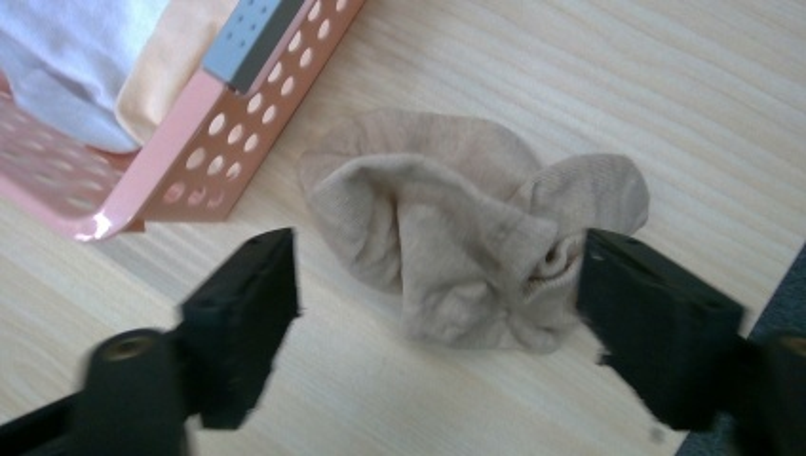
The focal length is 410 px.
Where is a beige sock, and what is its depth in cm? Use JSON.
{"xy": [451, 223], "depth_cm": 17.0}
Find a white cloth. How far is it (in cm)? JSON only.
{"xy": [71, 40], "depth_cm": 19.0}
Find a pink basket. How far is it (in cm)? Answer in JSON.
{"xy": [94, 192], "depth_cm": 15.2}
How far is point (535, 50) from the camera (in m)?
0.196
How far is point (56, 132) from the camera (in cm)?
18.8
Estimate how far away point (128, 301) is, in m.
0.208
